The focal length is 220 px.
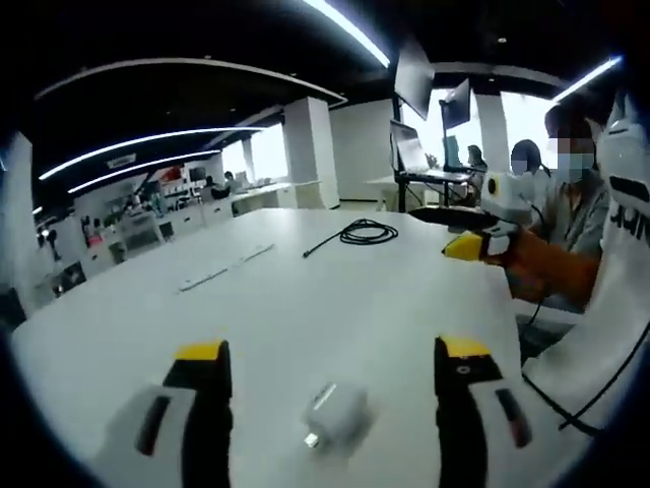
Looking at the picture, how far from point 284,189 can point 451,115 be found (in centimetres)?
253.8

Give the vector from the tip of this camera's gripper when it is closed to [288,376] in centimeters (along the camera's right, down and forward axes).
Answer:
(-4.0, 9.1, 6.8)

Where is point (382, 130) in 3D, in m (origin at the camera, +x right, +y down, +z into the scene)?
(1.227, -2.604, 4.373)

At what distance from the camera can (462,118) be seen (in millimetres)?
1110

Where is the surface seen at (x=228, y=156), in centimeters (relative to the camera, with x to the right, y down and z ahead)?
(-309.8, -265.8, 563.6)

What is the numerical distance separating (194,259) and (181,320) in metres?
0.318

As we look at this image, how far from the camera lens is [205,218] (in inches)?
84.45

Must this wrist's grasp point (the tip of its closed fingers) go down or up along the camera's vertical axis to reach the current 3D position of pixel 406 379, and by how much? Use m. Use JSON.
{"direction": "down", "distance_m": 0.085}

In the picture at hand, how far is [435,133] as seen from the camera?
3615mm

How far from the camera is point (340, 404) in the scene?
126mm

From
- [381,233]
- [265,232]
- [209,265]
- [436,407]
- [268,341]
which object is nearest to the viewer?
[436,407]

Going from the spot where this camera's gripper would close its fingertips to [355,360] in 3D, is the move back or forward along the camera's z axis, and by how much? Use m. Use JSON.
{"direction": "forward", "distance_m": 0.084}

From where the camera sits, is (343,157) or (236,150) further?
(236,150)

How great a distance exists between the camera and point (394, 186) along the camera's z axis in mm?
2198

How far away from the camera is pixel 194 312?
30.5 centimetres

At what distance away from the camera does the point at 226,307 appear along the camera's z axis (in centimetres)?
32.2

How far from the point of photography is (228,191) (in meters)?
3.091

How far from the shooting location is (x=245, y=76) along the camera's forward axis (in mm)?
2522

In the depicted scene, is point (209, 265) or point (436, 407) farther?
point (209, 265)

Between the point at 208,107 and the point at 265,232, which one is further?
the point at 208,107

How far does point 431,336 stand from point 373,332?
0.073 m

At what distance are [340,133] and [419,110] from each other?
4.578 meters

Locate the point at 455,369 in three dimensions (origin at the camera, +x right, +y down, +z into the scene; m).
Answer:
(0.054, 0.054, 0.068)

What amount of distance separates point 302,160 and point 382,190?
264.3 centimetres

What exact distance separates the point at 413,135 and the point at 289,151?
160.86 inches

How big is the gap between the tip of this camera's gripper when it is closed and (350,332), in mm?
144

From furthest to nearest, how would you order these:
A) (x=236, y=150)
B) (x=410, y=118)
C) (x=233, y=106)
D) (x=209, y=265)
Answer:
1. (x=236, y=150)
2. (x=410, y=118)
3. (x=233, y=106)
4. (x=209, y=265)
